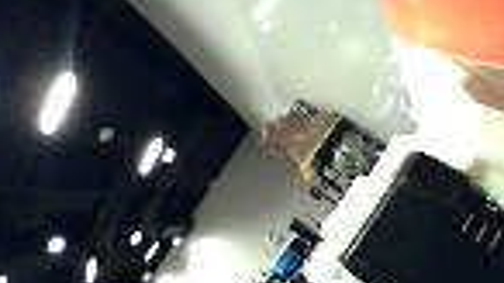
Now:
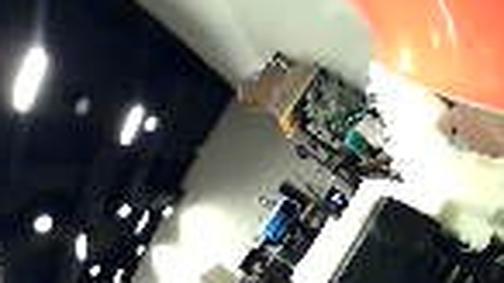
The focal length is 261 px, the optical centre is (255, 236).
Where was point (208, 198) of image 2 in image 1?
[218, 232]
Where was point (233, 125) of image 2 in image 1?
[247, 162]
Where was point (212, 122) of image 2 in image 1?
[227, 157]
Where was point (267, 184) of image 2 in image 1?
[279, 224]
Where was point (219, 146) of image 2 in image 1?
[233, 183]
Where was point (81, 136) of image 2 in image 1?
[101, 161]
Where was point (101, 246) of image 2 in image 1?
[110, 271]
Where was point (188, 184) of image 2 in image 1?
[198, 216]
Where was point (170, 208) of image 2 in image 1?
[180, 239]
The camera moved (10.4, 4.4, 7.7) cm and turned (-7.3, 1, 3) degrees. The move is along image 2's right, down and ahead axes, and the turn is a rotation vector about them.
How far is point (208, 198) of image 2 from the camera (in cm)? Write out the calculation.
Same point in image 1: (218, 232)
Lens distortion: small
Without the rotation = (218, 232) rotated by (7.3, -1, -3) degrees = (212, 201)
Shift in x = 212 - 208 = 4 px, too small to triangulate
Depth by eye ≈ 632.3 cm
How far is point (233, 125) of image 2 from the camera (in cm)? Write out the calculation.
Same point in image 1: (247, 162)
Lens distortion: too large to triangulate
Depth by eye ≈ 600.1 cm
